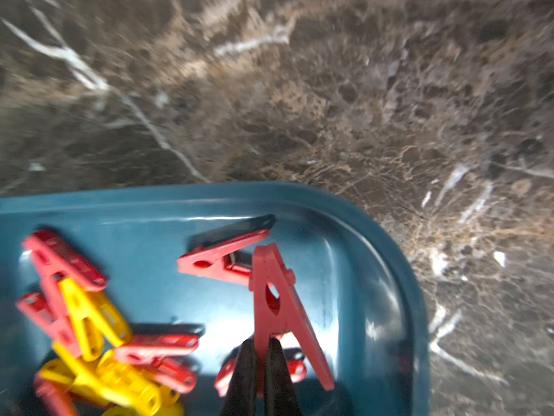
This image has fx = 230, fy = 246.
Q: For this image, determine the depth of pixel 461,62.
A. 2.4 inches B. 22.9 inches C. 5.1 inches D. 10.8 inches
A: C
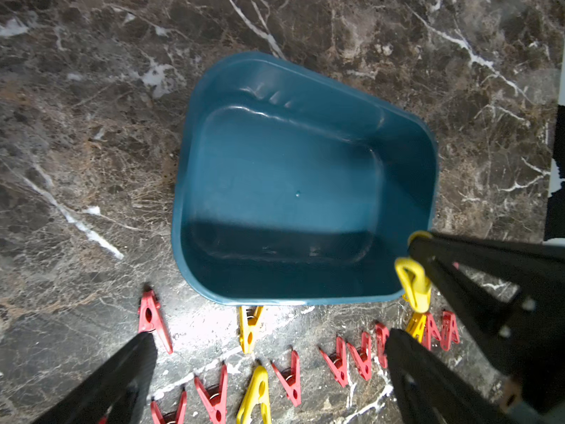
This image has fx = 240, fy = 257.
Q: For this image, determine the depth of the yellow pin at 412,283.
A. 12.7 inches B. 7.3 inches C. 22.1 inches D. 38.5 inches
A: B
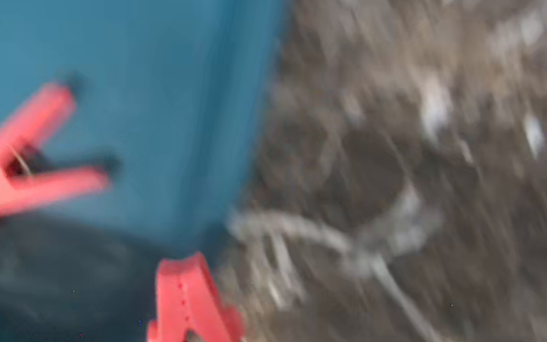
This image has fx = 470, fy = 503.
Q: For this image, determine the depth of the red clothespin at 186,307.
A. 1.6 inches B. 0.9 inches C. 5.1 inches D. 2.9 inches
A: D
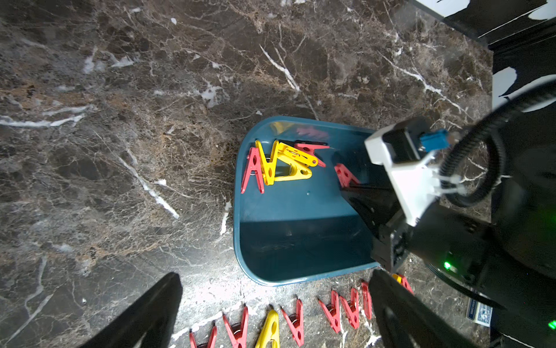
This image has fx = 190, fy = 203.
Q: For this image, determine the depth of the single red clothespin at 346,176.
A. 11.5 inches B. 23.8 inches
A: A
